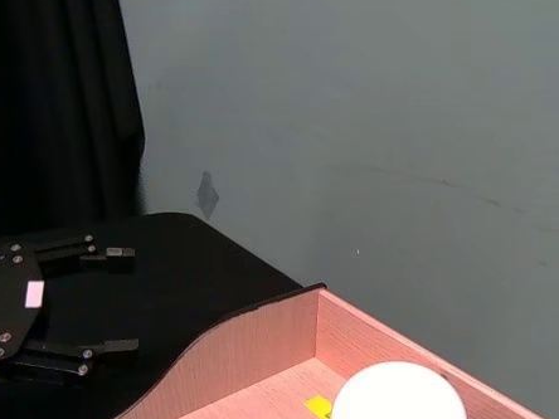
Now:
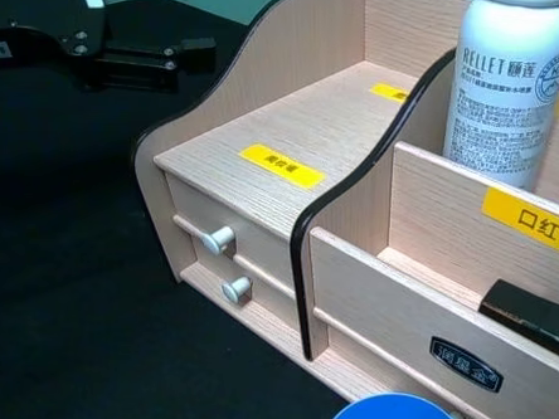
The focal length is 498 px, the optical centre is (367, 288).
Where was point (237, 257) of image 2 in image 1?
out of view
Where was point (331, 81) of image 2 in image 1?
[271, 384]
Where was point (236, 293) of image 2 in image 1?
out of view
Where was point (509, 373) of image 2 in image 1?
out of view
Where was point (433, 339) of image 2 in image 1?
out of view
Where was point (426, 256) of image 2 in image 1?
out of view
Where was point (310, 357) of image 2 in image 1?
out of view
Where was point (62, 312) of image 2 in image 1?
out of view
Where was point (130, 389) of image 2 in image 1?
out of view
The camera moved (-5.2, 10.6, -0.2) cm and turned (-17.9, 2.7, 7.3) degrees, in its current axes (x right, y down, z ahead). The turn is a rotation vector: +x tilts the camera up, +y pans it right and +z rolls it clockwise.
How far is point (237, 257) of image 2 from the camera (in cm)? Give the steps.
Same point in image 1: out of view, so can't triangulate
Depth ≈ 26.1 cm
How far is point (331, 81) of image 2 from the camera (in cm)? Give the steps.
Same point in image 1: (271, 384)
Lens distortion: small
With the camera's turn undone = (271, 384) rotated by (17.9, -2.7, -7.3) degrees = (251, 240)
Shift in y = 240 − 81 = 159 px
Pixels from centre = 240 − 288 = -48 px
Depth = (focal length × move down − pixels from centre × move ahead) ÷ shift = (498 × 10.6 − (-48) × (-0.2)) ÷ 159 = (5278.8 − 9.6) ÷ 159 = 5269.2 ÷ 159 = 33.1 cm
